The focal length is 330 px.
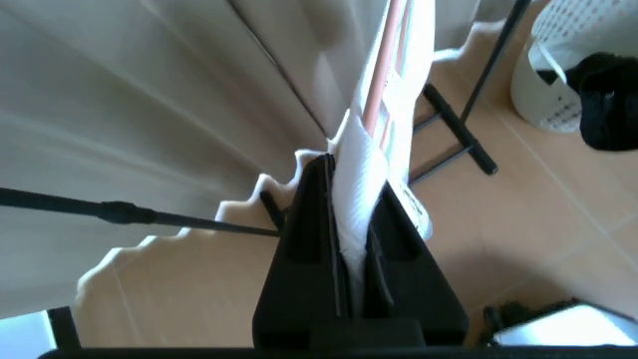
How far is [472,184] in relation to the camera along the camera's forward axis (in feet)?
3.754

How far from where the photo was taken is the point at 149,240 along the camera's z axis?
1.432 meters

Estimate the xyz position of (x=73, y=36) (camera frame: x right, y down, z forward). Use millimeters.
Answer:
(-361, -214, 480)

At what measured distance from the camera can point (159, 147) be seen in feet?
2.600

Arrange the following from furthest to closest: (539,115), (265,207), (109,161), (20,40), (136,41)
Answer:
(265,207), (539,115), (109,161), (136,41), (20,40)

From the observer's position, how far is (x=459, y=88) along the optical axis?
1.222 meters

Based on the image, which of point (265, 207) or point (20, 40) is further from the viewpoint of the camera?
point (265, 207)

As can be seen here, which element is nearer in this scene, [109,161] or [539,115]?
[109,161]

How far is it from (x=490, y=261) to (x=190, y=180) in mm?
1006

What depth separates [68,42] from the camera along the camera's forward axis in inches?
18.99

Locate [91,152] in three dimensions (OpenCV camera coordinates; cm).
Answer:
(-48.0, -6.1, 68.9)

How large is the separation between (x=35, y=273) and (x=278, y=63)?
3.558 feet

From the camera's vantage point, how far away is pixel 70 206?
393 mm

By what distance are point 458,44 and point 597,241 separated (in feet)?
2.603

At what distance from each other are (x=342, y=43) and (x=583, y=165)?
895 mm

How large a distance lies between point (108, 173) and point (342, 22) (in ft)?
2.167

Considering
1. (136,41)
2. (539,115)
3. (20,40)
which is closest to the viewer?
(20,40)

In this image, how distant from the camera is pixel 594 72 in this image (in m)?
0.771

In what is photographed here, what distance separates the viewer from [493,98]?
1182 millimetres

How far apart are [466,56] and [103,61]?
1193 millimetres

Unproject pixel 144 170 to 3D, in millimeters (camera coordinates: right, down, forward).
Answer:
(-442, -27, 830)

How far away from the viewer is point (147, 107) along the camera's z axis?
0.670m

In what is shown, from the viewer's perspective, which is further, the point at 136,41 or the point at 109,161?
the point at 109,161
